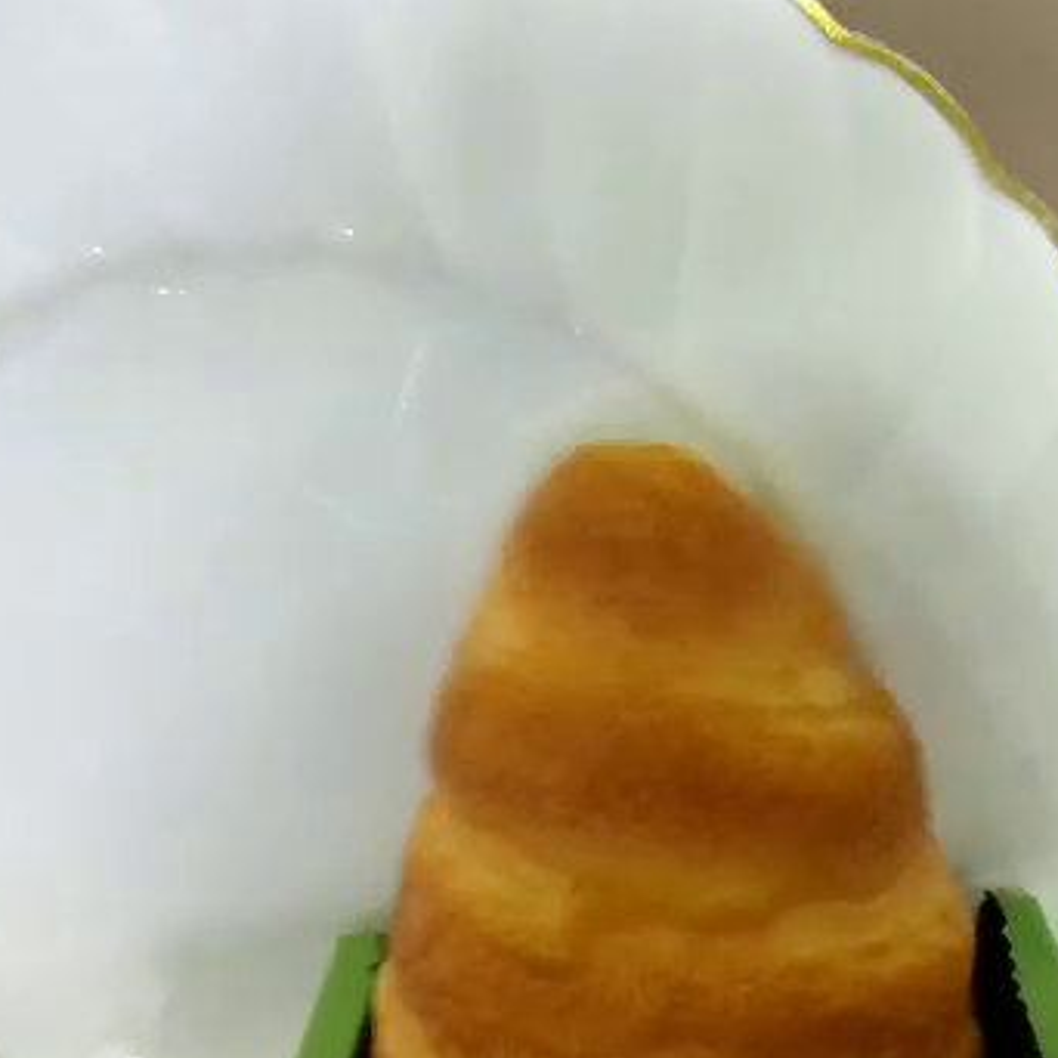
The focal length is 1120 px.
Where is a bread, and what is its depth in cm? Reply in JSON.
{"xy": [669, 917], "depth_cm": 9.7}
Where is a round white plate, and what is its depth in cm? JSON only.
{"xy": [75, 521], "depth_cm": 11.5}
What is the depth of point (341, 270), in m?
0.10
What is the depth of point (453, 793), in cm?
10.6
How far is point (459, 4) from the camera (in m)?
0.09
